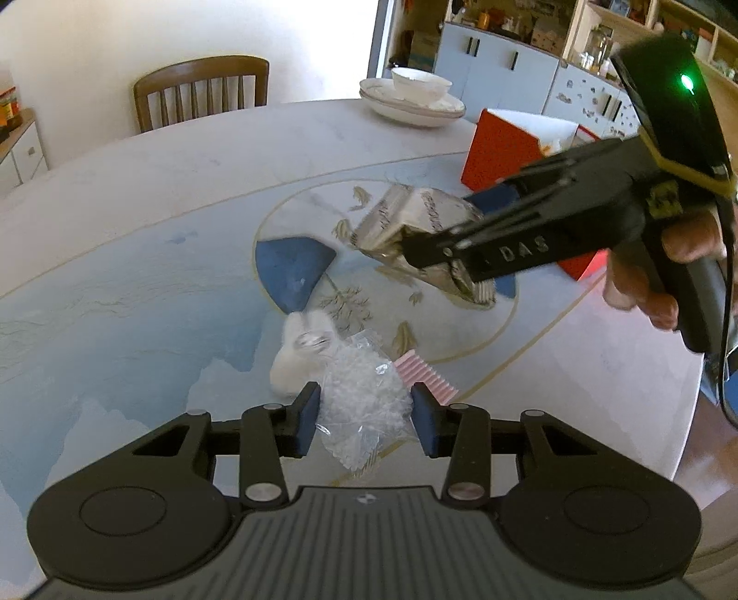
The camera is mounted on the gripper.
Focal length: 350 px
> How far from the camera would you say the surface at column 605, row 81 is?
Roughly 127.4 cm.
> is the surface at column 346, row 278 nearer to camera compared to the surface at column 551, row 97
Yes.
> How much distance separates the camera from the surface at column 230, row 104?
Roughly 97.4 cm.
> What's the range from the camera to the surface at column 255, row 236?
Roughly 30.2 cm.
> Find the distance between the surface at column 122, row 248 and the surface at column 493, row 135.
Roughly 42.3 cm.
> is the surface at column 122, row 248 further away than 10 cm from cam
Yes.
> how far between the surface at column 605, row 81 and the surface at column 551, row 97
Roughly 39.5 cm.
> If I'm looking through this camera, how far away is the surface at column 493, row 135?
Roughly 35.4 cm.
